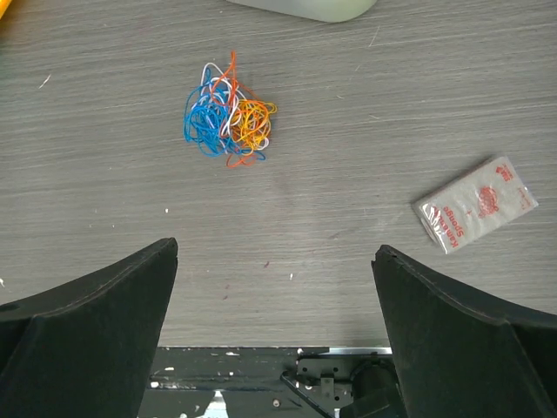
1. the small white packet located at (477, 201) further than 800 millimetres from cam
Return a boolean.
false
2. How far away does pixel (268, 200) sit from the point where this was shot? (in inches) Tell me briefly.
Pixel (268, 200) lies at roughly 17.2 inches from the camera.
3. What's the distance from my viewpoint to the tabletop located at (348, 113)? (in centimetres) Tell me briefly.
The distance between the lens and the tabletop located at (348, 113) is 41.6 centimetres.
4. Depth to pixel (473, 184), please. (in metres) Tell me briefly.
Seen from the camera, pixel (473, 184) lies at a depth of 0.384 metres.
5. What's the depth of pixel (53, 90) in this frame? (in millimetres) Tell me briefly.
Pixel (53, 90) appears at a camera distance of 455 millimetres.
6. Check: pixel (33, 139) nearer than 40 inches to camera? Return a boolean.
true
